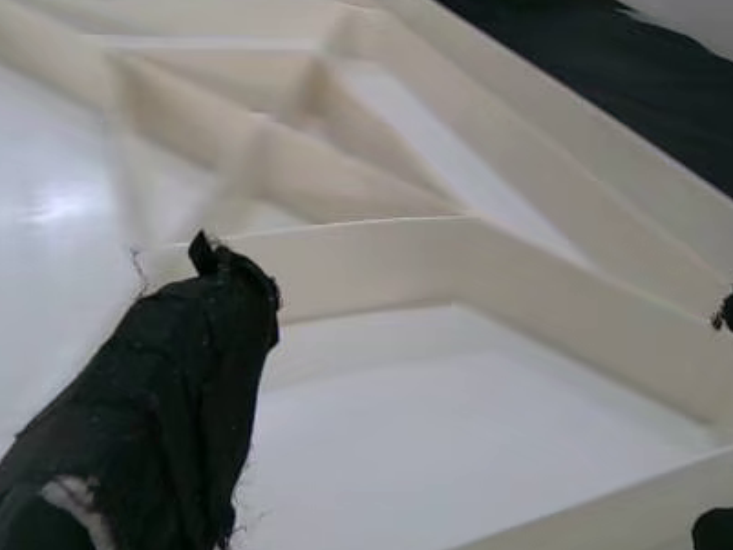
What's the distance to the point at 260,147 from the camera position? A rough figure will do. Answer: 31 cm from the camera.
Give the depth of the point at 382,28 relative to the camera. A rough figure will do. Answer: Somewhere near 48 cm.
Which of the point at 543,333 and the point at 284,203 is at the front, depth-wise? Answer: Should be the point at 543,333.
